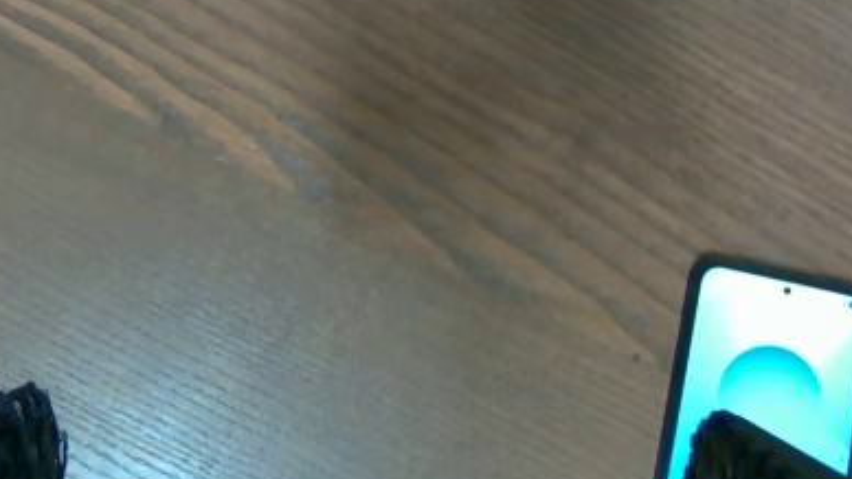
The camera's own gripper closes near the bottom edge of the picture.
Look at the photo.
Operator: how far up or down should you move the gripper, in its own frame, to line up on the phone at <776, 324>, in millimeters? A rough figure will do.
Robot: down by 96 mm
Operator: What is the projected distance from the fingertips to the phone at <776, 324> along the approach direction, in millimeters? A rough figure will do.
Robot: ~165 mm
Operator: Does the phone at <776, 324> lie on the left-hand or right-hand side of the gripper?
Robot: right
